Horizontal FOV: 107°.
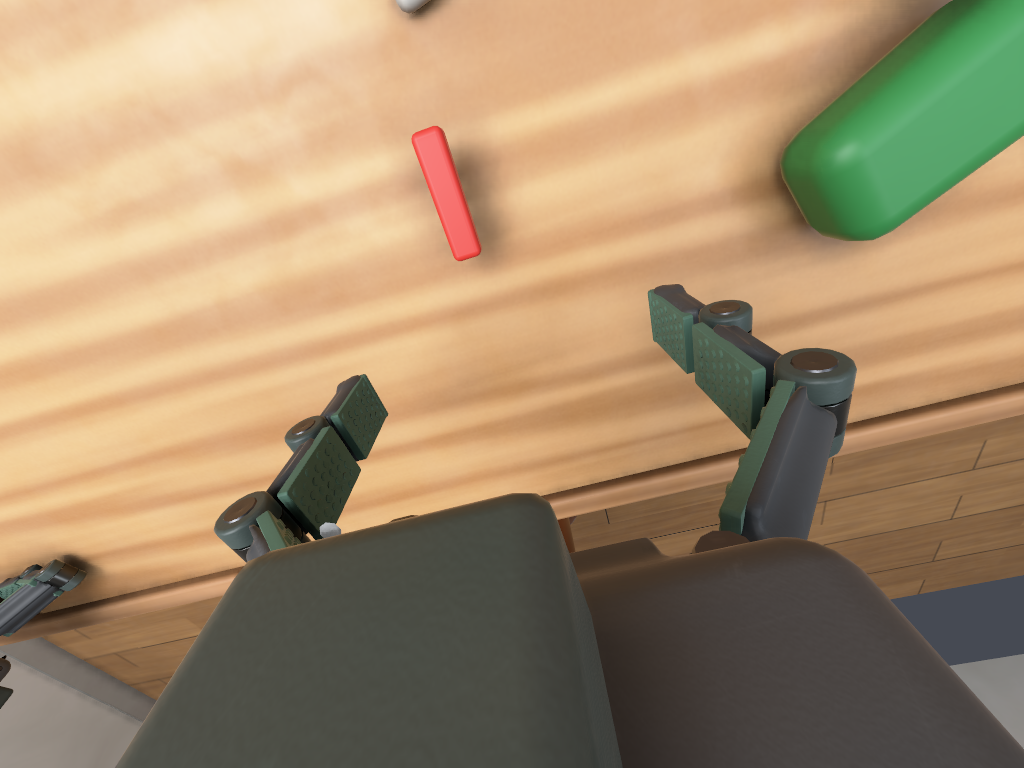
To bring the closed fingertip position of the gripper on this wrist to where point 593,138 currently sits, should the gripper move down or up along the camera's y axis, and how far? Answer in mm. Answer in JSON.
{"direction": "up", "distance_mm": 109}

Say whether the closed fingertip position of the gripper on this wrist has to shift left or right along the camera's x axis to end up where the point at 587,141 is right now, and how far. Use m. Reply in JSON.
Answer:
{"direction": "right", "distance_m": 0.039}

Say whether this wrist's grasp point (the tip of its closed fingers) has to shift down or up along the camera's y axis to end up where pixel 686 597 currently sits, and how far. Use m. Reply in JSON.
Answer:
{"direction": "down", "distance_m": 0.034}

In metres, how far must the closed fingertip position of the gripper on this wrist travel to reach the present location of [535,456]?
0.133

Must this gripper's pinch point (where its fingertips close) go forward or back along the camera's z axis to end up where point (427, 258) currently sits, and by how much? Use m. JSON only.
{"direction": "forward", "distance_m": 0.039}

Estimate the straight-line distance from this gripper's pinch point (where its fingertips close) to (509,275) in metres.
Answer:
0.068

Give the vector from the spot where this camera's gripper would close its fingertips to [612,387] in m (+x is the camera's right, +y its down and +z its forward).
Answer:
(0.070, 0.013, 0.086)

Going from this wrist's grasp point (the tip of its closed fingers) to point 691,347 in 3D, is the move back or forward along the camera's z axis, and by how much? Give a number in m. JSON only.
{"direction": "back", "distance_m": 0.034}

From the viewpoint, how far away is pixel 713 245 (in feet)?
0.697

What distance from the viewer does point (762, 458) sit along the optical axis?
7.5 cm

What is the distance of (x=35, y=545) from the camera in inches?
12.53

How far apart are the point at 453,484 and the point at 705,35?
29.8 centimetres

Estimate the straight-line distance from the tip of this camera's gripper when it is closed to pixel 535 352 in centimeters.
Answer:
7.3

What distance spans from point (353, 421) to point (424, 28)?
0.560 feet

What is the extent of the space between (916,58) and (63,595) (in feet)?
2.269

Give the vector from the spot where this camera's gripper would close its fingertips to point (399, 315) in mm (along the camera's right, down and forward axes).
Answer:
(-66, -30, 55)

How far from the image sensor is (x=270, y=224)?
20.0 centimetres

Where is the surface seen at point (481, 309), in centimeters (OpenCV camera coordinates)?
(-1.8, -4.5, 22.7)

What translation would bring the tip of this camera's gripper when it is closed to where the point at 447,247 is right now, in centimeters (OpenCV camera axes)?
(-3.4, -6.4, 3.6)

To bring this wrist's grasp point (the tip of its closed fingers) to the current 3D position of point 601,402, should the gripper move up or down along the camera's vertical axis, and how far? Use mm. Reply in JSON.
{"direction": "down", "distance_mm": 24}
